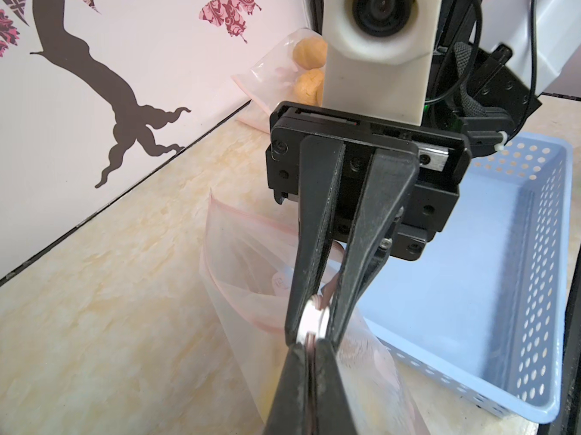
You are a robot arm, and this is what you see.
> is the white zipper slider located at (310,323) further away than 60 millimeters from cam
Yes.
> In this photo, does the point at (534,265) lie less than 660 millimeters from the point the shot was taken from?
Yes.
> Tell me if the point at (375,10) is farther away than the point at (85,132).
No.
> I'm checking: the point at (553,393) further than 100 millimeters from the camera?
Yes.
